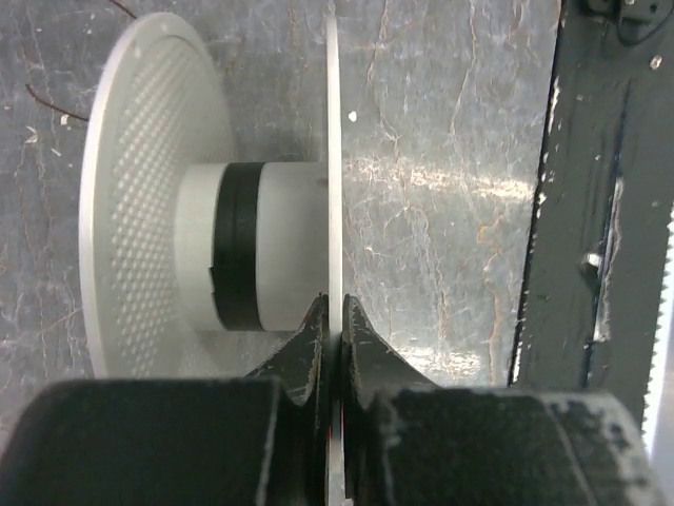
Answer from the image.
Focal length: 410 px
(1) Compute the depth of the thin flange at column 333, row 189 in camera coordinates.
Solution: Somewhere near 10.6 cm.
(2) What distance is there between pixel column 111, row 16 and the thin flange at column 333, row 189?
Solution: I get 28.6 cm.
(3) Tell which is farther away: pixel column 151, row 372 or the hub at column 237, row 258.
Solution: Probably the hub at column 237, row 258.
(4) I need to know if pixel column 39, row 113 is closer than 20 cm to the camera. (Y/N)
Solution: N
